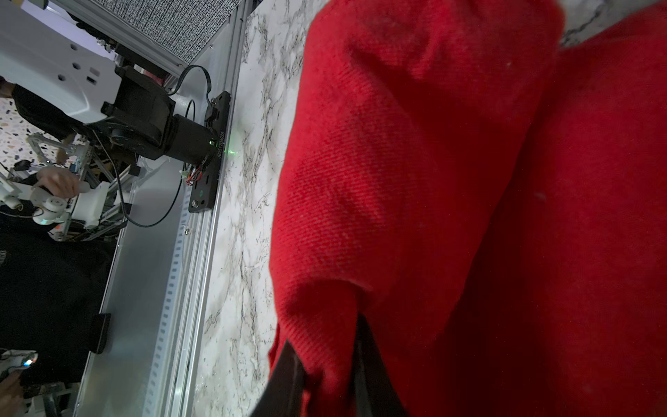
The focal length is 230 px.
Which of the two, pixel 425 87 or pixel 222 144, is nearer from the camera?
pixel 425 87

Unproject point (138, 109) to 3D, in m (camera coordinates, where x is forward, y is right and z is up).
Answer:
(0.301, -0.242, 0.112)

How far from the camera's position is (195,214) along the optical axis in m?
0.380

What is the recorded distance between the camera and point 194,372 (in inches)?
11.23

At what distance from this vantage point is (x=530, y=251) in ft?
0.326

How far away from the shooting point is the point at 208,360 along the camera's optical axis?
273 millimetres

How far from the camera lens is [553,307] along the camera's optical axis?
92 mm

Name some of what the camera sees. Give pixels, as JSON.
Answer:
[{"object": "long pants", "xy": [469, 216]}]

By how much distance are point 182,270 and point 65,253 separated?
0.829m

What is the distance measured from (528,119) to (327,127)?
0.258 ft

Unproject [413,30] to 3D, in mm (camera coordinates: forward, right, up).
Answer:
(71, 27, 49)

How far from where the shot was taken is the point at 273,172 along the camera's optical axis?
10.99 inches

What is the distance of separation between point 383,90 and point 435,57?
2.1 centimetres

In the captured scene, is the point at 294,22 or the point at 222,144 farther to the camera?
the point at 222,144

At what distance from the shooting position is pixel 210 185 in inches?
14.01

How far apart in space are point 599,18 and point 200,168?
0.439 m

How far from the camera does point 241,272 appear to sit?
0.273 m

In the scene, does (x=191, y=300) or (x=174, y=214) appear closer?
(x=191, y=300)
